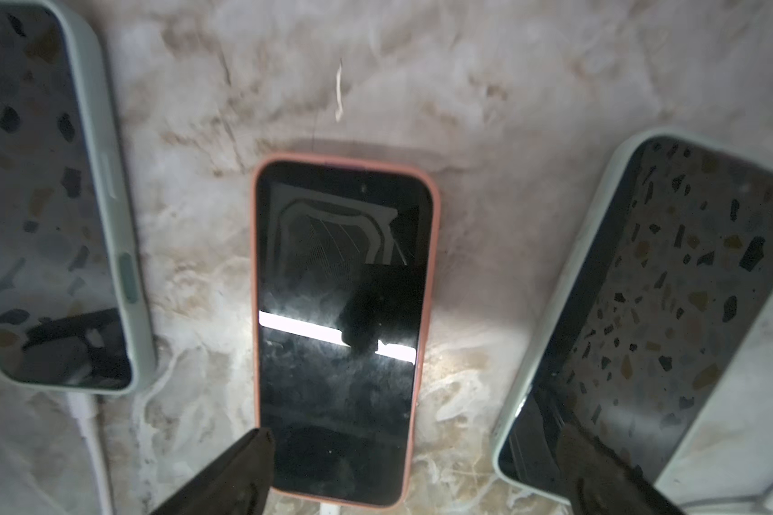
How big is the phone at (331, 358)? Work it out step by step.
Actual span ≈ 14.9 cm
Edge pixels: (318, 499), (350, 159)
Span in pixels = √((350 - 318)² + (499 - 159)²) = 342 px
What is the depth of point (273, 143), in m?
0.124
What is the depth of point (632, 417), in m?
0.128
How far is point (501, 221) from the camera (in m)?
0.124
